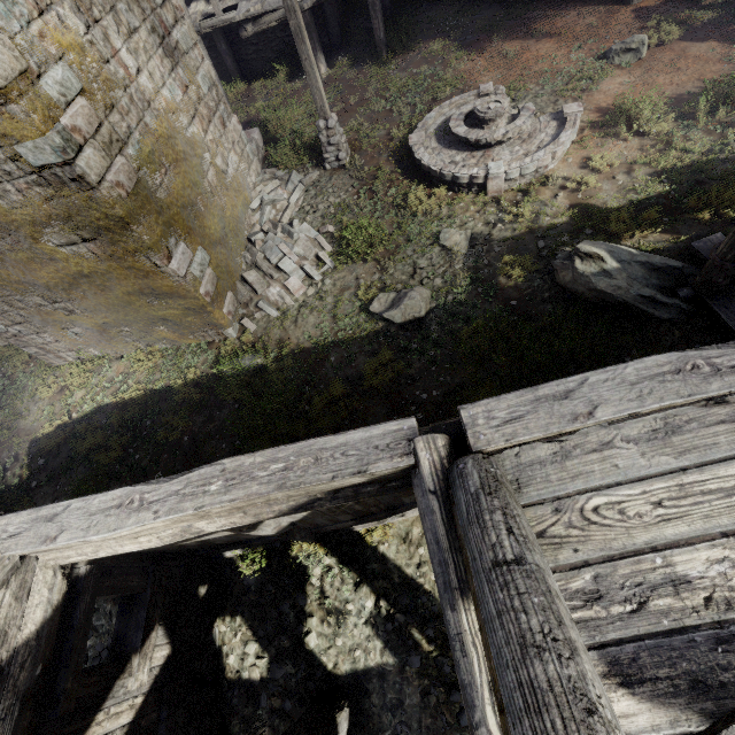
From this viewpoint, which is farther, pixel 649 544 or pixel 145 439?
pixel 145 439

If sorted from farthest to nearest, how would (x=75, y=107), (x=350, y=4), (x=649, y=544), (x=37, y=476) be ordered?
(x=350, y=4)
(x=37, y=476)
(x=75, y=107)
(x=649, y=544)

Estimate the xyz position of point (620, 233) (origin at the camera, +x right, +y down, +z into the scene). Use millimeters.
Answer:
(5157, -2725, 7484)

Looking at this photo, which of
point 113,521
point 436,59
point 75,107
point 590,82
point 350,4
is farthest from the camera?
point 350,4

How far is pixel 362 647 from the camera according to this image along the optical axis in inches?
230

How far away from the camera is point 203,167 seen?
8633 millimetres

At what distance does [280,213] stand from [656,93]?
10.2 m

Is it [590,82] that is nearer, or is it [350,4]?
[590,82]

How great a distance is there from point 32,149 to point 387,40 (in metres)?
13.6

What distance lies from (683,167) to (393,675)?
447 inches

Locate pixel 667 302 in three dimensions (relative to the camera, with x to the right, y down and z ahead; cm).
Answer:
(501, -108, 612)

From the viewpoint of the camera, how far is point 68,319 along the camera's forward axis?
8.68 m

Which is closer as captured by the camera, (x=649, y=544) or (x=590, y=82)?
(x=649, y=544)

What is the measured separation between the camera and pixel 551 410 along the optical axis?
278 cm

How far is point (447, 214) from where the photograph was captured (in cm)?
915

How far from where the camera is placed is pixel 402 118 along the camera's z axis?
1171cm

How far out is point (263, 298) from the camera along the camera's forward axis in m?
9.37

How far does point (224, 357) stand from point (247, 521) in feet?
19.5

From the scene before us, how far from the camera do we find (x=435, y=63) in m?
12.6

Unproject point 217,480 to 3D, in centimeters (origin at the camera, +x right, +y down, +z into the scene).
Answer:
(-128, 97, 314)

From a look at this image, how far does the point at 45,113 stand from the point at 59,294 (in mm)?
4078

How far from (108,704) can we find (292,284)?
790 centimetres

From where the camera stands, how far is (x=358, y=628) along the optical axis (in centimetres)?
593
